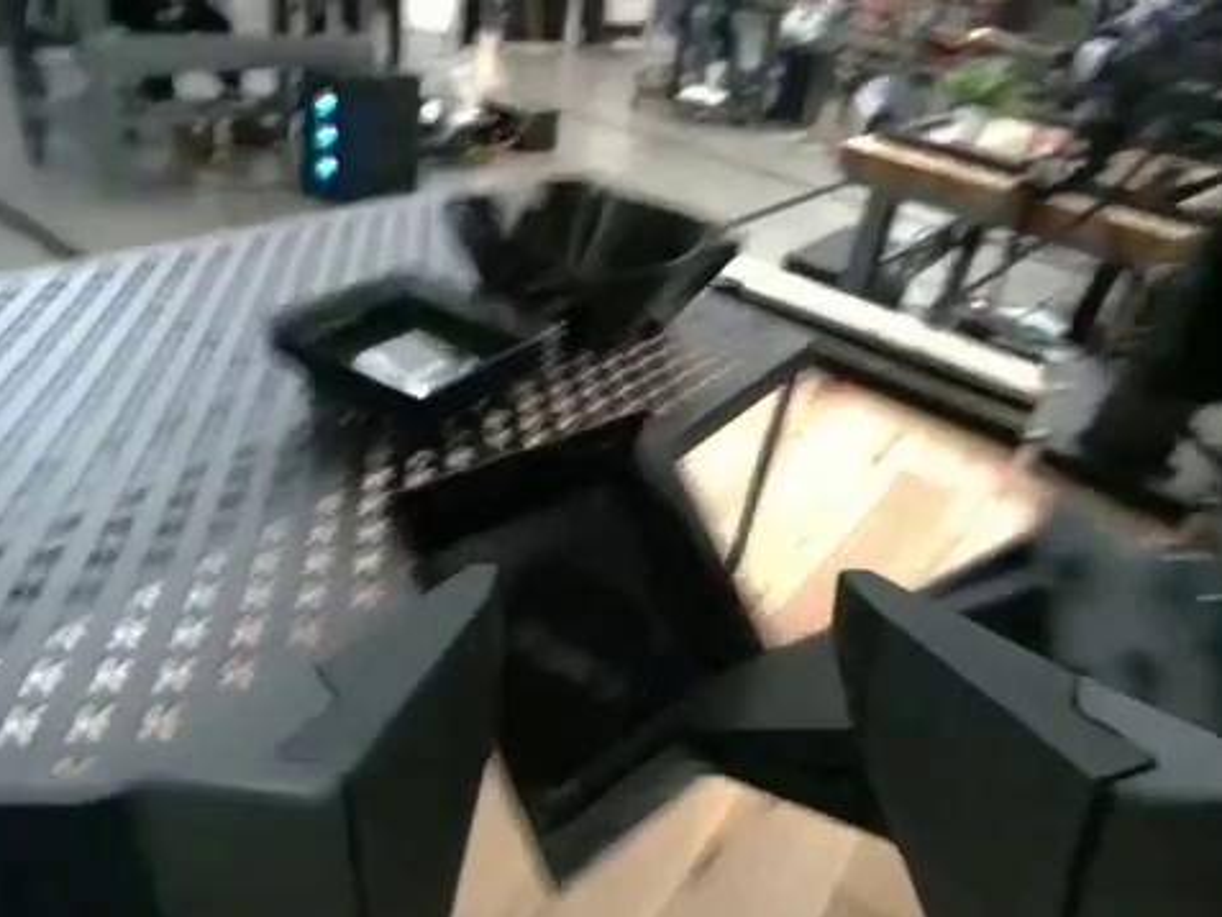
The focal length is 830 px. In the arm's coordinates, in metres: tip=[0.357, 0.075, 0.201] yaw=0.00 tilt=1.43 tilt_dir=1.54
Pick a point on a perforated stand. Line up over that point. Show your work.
Perforated stand: pixel (67, 490)
Going straight down, the gripper lands at: (600, 889)
Offset right in the picture ~ -0.132 m
Offset up in the picture ~ 0.084 m
Picture right, in the arm's axes = (cos(yaw), sin(yaw)) = (cos(0.00), sin(0.00)) = (1.000, 0.000)
Picture up, in the arm's axes = (-sin(yaw), cos(yaw)) = (0.000, 1.000)
Move = offset right * picture right + offset up * picture up = -0.132 * (1.000, 0.000) + 0.084 * (0.000, 1.000) = (-0.132, 0.084) m
New position = tip + move = (0.357, 0.075) + (-0.132, 0.084) = (0.225, 0.159) m
Length of the move = sqrt((-0.132)**2 + 0.084**2) = 0.156 m
Lined up before the move (within 0.02 m)? 0.156 >= 0.02, so no
